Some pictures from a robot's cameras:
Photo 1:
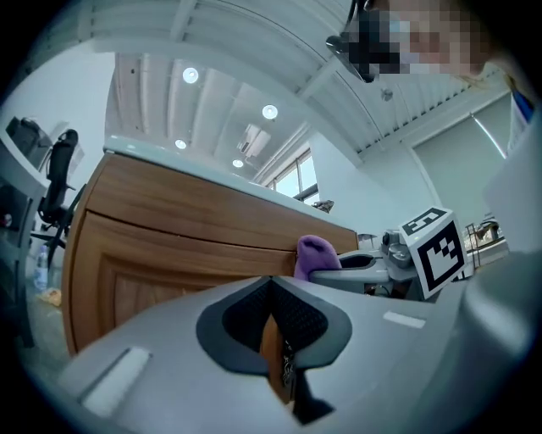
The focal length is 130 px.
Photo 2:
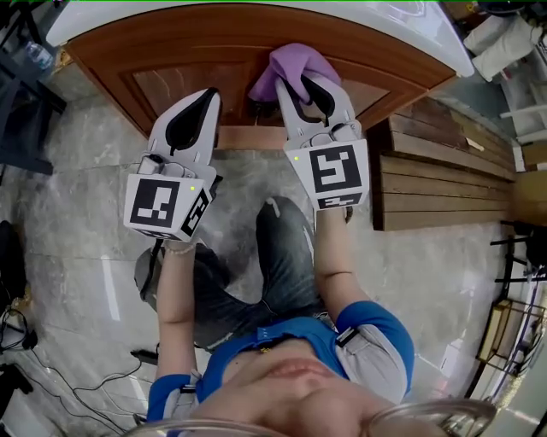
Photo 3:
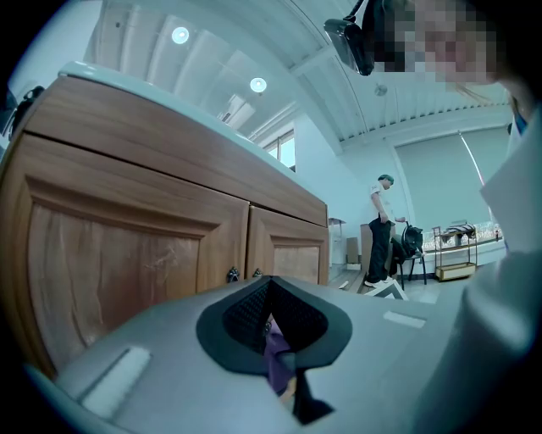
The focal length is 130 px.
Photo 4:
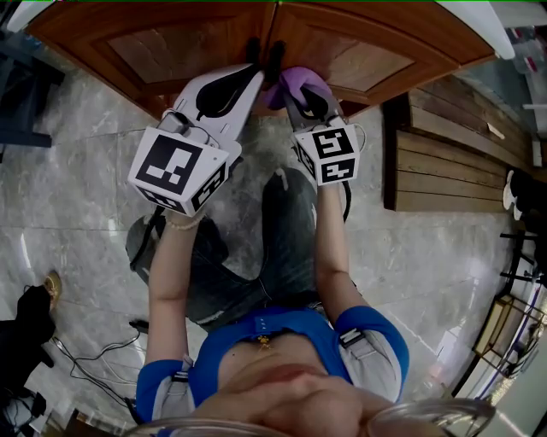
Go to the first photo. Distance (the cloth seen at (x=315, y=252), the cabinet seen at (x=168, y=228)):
0.6 ft
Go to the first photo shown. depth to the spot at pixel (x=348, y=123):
6.1 ft
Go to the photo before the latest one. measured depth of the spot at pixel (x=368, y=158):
7.1 ft
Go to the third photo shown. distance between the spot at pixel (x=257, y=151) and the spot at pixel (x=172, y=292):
0.7 ft
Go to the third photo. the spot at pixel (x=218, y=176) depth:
0.4 ft
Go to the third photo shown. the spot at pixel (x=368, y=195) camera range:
6.8 ft
